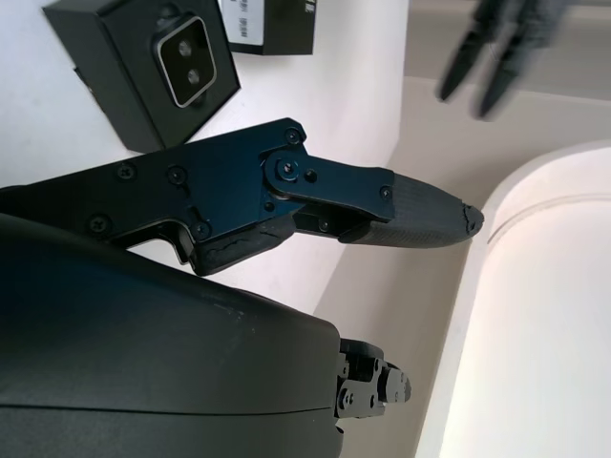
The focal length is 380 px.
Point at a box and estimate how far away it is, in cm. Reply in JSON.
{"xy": [154, 59], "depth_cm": 20.3}
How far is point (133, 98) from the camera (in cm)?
20.1
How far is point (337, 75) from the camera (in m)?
0.549
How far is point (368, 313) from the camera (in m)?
1.180
